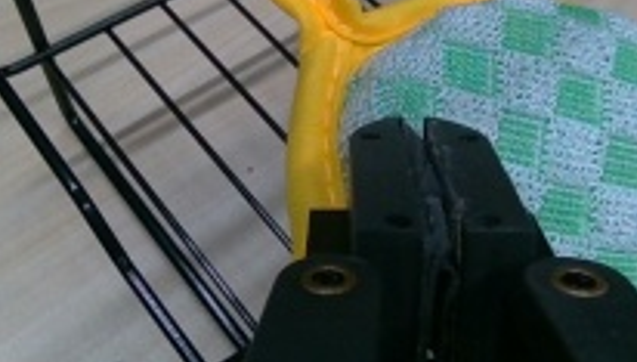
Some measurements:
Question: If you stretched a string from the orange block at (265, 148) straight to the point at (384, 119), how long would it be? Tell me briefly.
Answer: I can't spot any orange block.

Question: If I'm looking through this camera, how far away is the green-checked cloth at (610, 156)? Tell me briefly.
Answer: Close to 12.7 centimetres.

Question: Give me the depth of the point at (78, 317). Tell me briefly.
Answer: Roughly 18.4 centimetres from the viewpoint.

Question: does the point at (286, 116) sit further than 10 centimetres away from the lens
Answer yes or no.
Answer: Yes.

